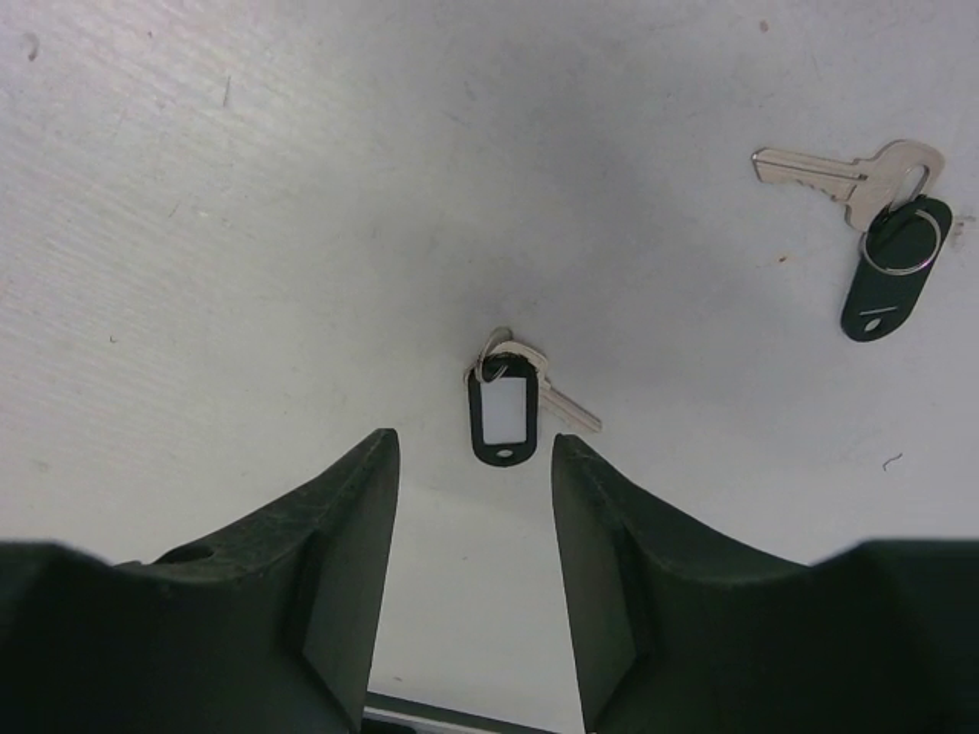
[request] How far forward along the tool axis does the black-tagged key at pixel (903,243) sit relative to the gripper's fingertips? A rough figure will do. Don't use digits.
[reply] Fifty-two millimetres
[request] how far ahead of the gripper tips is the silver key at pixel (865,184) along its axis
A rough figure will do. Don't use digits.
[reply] Fifty-seven millimetres
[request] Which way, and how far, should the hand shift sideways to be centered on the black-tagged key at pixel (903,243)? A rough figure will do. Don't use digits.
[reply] Right: one hundred twenty millimetres
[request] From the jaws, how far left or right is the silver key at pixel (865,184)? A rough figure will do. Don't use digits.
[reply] Right: one hundred four millimetres
